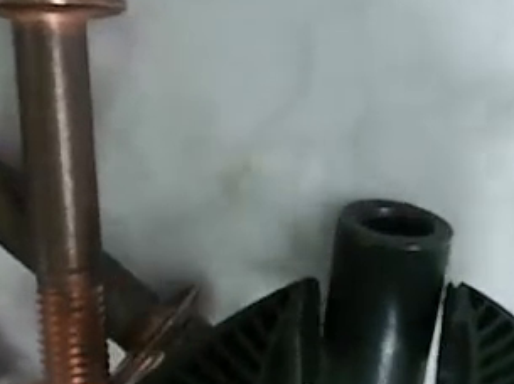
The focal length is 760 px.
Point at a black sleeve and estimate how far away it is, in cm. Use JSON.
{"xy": [385, 282], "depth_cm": 11.9}
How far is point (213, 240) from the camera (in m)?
0.131
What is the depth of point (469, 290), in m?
0.123
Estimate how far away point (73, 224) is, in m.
0.118
